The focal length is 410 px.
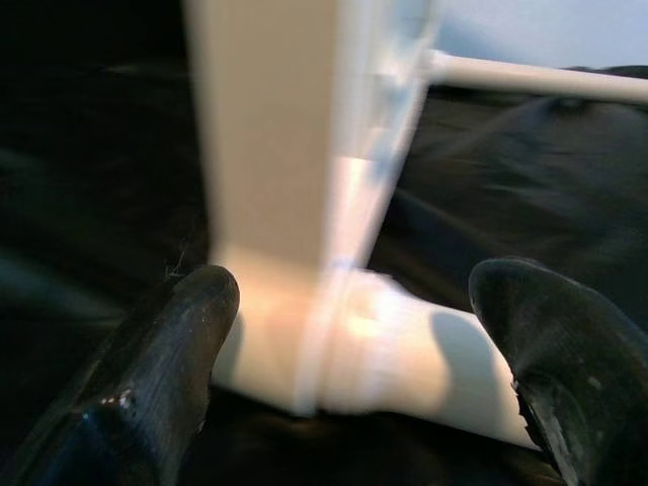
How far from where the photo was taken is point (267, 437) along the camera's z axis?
0.409 feet

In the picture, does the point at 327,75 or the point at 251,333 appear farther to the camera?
the point at 251,333

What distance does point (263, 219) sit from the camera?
4.64 inches

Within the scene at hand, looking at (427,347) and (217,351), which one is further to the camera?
(427,347)

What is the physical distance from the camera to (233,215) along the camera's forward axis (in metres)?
0.12

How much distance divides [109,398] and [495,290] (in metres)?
0.08

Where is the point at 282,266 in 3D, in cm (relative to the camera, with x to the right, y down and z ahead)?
(-1.2, 1.0, 12.4)

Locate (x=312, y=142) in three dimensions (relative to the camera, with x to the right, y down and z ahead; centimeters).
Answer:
(-0.3, -2.3, 10.1)

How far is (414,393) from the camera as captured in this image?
4.71 inches

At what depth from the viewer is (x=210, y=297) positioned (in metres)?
0.08

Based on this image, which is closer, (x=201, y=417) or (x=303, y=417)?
(x=201, y=417)

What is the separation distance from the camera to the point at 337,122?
0.316ft

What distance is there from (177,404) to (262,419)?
0.07 m

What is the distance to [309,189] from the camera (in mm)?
109

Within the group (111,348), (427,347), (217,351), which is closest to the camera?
(111,348)

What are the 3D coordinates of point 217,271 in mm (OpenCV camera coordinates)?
(-24, 8, 91)

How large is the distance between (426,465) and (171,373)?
3.58 inches

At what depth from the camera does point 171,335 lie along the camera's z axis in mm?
66

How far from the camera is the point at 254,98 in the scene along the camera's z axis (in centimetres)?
9.8

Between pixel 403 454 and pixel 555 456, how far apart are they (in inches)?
2.42

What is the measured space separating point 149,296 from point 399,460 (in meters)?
0.09

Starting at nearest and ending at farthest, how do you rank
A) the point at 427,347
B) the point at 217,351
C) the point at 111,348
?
1. the point at 111,348
2. the point at 217,351
3. the point at 427,347

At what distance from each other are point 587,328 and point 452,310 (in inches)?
2.62
